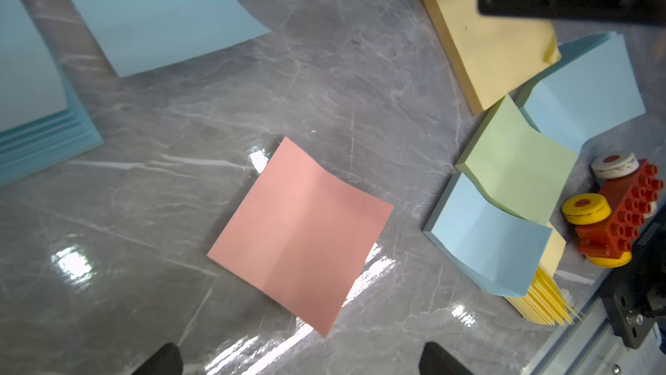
Sweeping the pink page at (299, 235) farther from the green page at (516, 165): fingers go on which side of the pink page at (299, 235), left or right, in the camera view?
(A) right (B) left
(A) right

With x counting up from the image's left edge, would assigning the pink page at (299, 235)'s x to the green page at (516, 165) by mistake give an x that is too large or too small?
(A) too large (B) too small
(B) too small

